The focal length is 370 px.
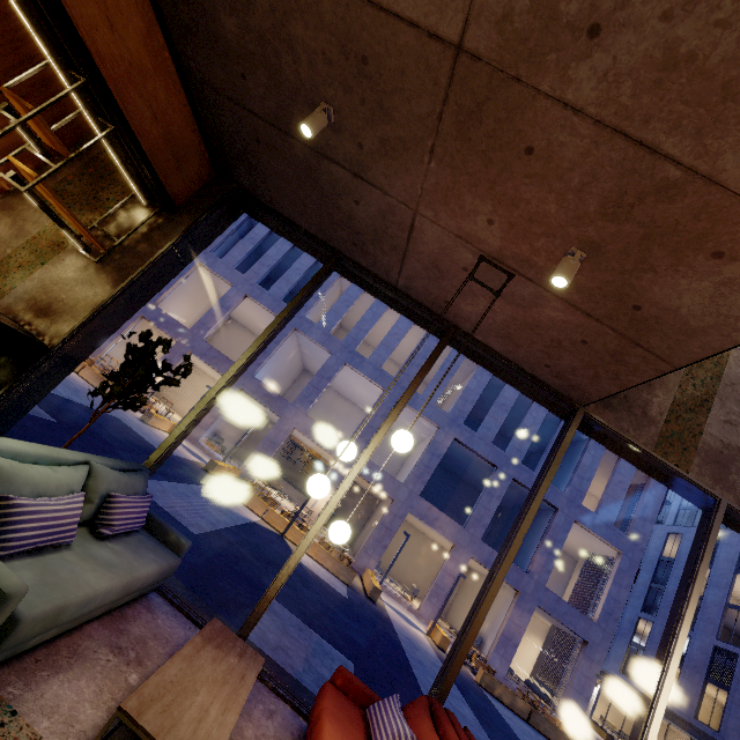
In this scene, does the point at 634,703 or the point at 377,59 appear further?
the point at 634,703

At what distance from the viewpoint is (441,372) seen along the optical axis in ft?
76.3

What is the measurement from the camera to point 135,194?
5.50m

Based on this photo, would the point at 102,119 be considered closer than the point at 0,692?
No

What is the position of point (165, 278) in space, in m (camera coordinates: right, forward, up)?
(-3.10, 5.62, 1.40)

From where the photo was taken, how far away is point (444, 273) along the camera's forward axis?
175 inches

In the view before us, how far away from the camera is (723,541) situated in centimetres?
3406

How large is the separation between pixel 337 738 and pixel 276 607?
193 inches

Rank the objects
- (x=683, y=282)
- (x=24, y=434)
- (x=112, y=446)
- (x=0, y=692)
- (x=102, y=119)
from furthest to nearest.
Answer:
(x=112, y=446)
(x=24, y=434)
(x=102, y=119)
(x=683, y=282)
(x=0, y=692)

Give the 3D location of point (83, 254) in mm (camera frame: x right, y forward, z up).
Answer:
(-3946, 5102, 1586)

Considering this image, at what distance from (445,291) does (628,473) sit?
2366 cm

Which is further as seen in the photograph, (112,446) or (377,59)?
(112,446)

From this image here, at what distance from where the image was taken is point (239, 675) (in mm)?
2906

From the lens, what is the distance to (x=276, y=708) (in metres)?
3.47

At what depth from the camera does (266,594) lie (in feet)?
12.9

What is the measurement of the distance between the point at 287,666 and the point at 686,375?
6.99 meters

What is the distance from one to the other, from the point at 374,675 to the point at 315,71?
31.3ft

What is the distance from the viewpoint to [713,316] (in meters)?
2.93

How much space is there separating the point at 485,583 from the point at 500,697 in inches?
538

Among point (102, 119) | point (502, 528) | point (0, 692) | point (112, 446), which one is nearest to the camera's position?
point (0, 692)

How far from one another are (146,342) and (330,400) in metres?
26.4

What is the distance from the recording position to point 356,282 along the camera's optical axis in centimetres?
589

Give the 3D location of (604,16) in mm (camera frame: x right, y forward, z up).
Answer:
(1266, 2000, 1909)
